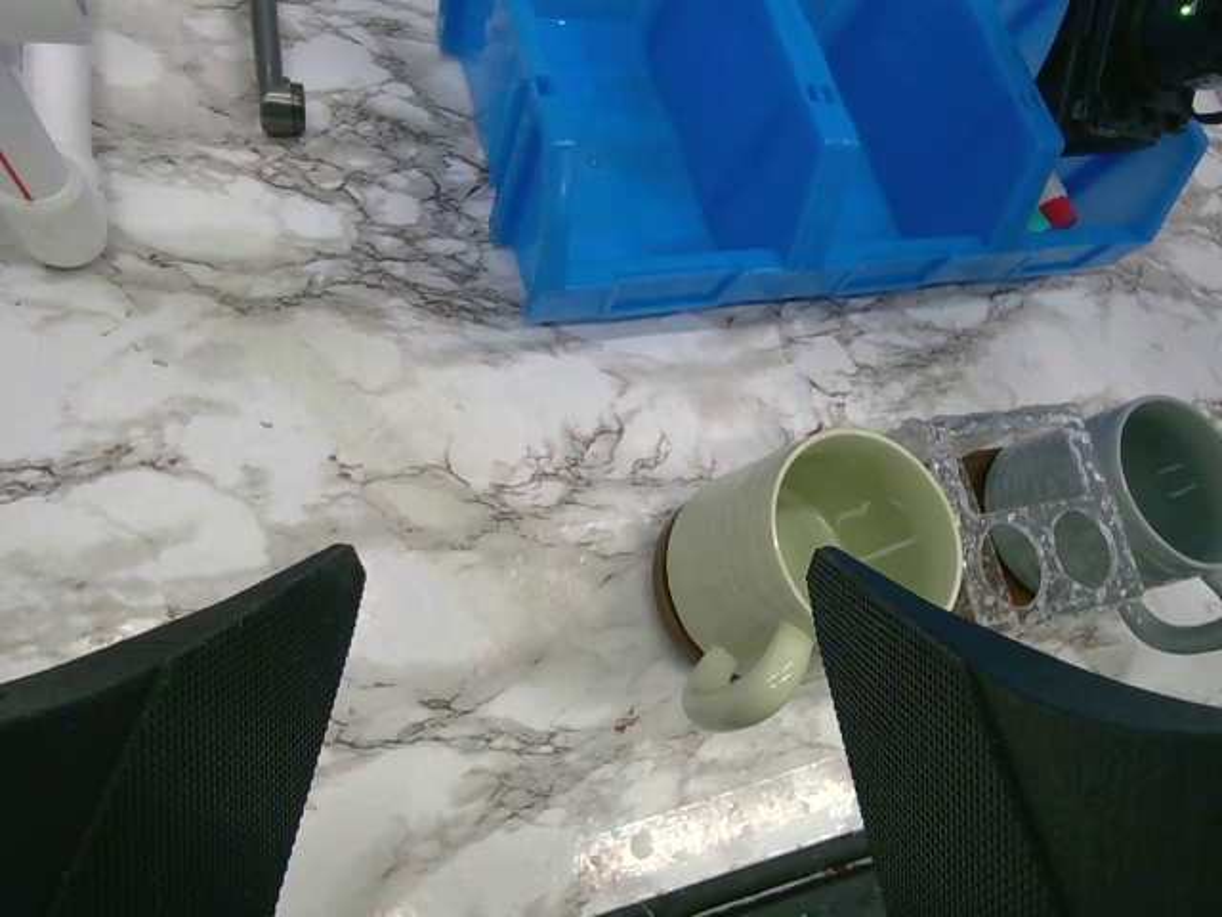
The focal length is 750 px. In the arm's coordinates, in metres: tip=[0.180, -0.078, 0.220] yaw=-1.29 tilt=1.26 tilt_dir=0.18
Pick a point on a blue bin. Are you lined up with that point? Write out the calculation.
Blue bin: pixel (697, 153)
Going straight down, the gripper lands at: (456, 670)
Offset right in the picture ≈ 0.119 m
Offset up in the picture ≈ 0.311 m
Picture right, in the arm's axes = (cos(yaw), sin(yaw)) = (cos(-1.29), sin(-1.29)) = (0.277, -0.961)
Picture up, in the arm's axes = (-sin(yaw), cos(yaw)) = (0.961, 0.277)
Move = offset right × picture right + offset up × picture up = 0.119 × (0.277, -0.961) + 0.311 × (0.961, 0.277) = (0.332, -0.028) m
Target = tip + move = (0.180, -0.078) + (0.332, -0.028) = (0.512, -0.106) m
Distance to move = √(0.332² + (-0.028)²) = 0.333 m
Lined up (within 0.02 m)? 0.333 ≥ 0.02, so no
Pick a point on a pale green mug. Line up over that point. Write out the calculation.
Pale green mug: pixel (850, 491)
Going straight down, the gripper lands at: (456, 670)
Offset right in the picture ≈ 0.166 m
Offset up in the picture ≈ 0.079 m
Picture right, in the arm's axes = (cos(yaw), sin(yaw)) = (cos(-1.29), sin(-1.29)) = (0.277, -0.961)
Picture up, in the arm's axes = (-sin(yaw), cos(yaw)) = (0.961, 0.277)
Move = offset right × picture right + offset up × picture up = 0.166 × (0.277, -0.961) + 0.079 × (0.961, 0.277) = (0.122, -0.138) m
Target = tip + move = (0.180, -0.078) + (0.122, -0.138) = (0.302, -0.216) m
Distance to move = √(0.122² + (-0.138)²) = 0.184 m
Lined up to begin with (within 0.02 m)? 0.184 ≥ 0.02, so no
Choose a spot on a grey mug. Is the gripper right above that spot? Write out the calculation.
Grey mug: pixel (1156, 444)
Going straight down, the gripper lands at: (456, 670)
Offset right in the picture ≈ 0.351 m
Offset up in the picture ≈ 0.120 m
Picture right, in the arm's axes = (cos(yaw), sin(yaw)) = (cos(-1.29), sin(-1.29)) = (0.277, -0.961)
Picture up, in the arm's axes = (-sin(yaw), cos(yaw)) = (0.961, 0.277)
Move = offset right × picture right + offset up × picture up = 0.351 × (0.277, -0.961) + 0.120 × (0.961, 0.277) = (0.213, -0.304) m
Target = tip + move = (0.180, -0.078) + (0.213, -0.304) = (0.393, -0.382) m
Distance to move = √(0.213² + (-0.304)²) = 0.371 m
Lined up (within 0.02 m)? 0.371 ≥ 0.02, so no
